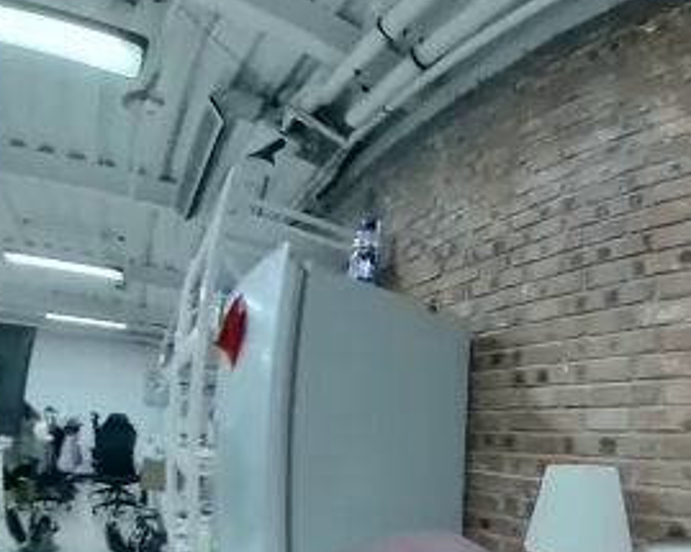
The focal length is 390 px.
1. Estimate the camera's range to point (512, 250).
109.3 cm
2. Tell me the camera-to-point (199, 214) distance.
311.8 cm
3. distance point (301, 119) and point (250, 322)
135.4 cm
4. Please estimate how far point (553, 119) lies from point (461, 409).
93.2 cm
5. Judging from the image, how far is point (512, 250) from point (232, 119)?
167.5 cm
